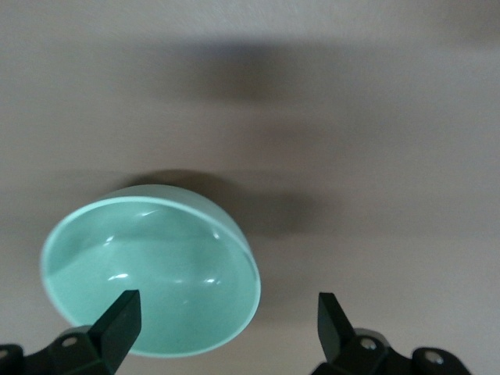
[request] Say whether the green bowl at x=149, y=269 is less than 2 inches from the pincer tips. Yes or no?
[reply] No.
